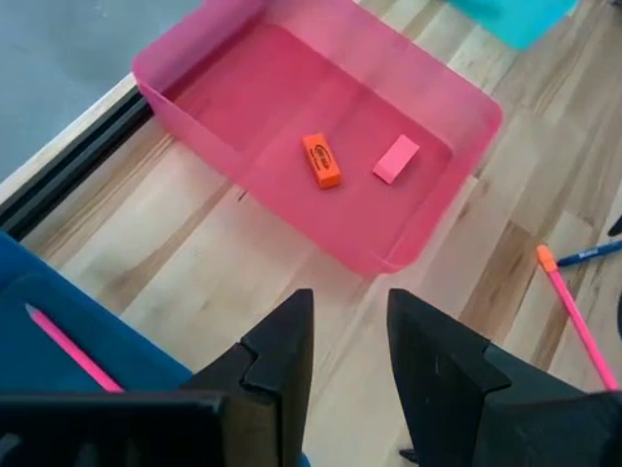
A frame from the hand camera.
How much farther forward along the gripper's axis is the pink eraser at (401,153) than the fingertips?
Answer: 300 millimeters
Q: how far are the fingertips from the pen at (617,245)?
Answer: 409 millimeters
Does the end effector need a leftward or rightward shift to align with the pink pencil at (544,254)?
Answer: right
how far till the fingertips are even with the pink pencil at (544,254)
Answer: 264 millimeters
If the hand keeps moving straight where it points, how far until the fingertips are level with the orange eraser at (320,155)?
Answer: 281 millimeters
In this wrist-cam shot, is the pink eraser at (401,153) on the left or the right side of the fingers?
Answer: right
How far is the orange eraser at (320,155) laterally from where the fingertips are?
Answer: 10 millimeters to the left
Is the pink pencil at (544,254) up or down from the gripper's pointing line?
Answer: down
